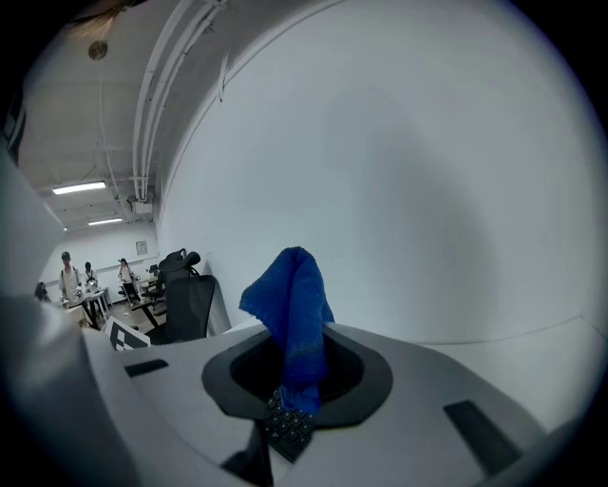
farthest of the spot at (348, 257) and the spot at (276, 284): the spot at (348, 257)
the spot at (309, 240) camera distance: 401 millimeters
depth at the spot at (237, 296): 681 millimeters
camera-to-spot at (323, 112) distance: 299 millimeters
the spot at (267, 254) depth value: 504 millimeters
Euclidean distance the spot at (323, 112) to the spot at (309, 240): 355 millimeters
